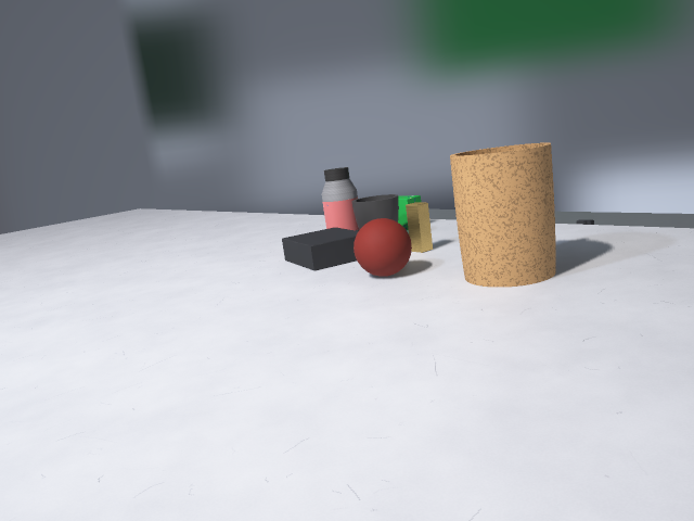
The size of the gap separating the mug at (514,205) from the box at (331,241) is 0.14 metres.
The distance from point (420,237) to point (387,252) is 0.11 metres.
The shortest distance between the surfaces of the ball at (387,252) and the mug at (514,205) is 0.05 metres.
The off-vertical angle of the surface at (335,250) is 0°.
